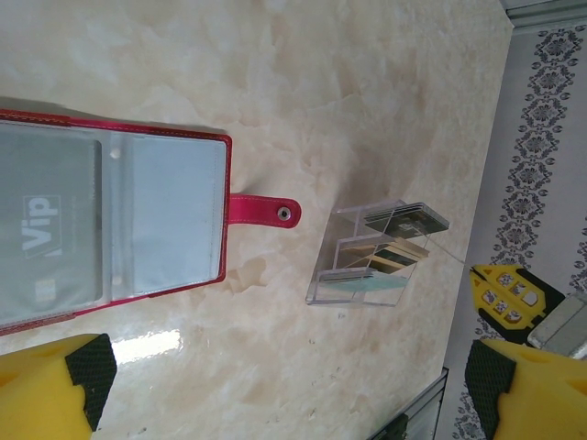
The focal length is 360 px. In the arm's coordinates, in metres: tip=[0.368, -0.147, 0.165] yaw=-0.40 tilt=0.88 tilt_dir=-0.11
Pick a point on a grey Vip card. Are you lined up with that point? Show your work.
Grey Vip card: pixel (47, 234)
Going straight down, the gripper lands at: (84, 247)
Offset right in the image ≈ -0.015 m
Offset up in the image ≈ 0.010 m
Image right, in the arm's axes = (cos(yaw), sin(yaw)) = (cos(-0.40), sin(-0.40)) = (0.921, -0.389)
Image up, in the arm's axes = (-sin(yaw), cos(yaw)) = (0.389, 0.921)
Move = offset right × image right + offset up × image up = -0.015 × (0.921, -0.389) + 0.010 × (0.389, 0.921) = (-0.010, 0.015) m
New position = tip + move = (0.368, -0.147) + (-0.010, 0.015) = (0.358, -0.132) m
Length of the move = √((-0.010)² + 0.015²) = 0.018 m
Lined up (within 0.02 m)? 0.018 < 0.02, so yes
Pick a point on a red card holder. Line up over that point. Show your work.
Red card holder: pixel (110, 220)
Going straight down, the gripper lands at: (84, 247)
Offset right in the image ≈ 0.015 m
Offset up in the image ≈ 0.012 m
Image right, in the arm's axes = (cos(yaw), sin(yaw)) = (cos(-0.40), sin(-0.40)) = (0.921, -0.389)
Image up, in the arm's axes = (-sin(yaw), cos(yaw)) = (0.389, 0.921)
Move = offset right × image right + offset up × image up = 0.015 × (0.921, -0.389) + 0.012 × (0.389, 0.921) = (0.018, 0.005) m
New position = tip + move = (0.368, -0.147) + (0.018, 0.005) = (0.386, -0.142) m
Length of the move = √(0.018² + 0.005²) = 0.019 m
Lined up already (within 0.02 m)? 0.019 < 0.02, so yes
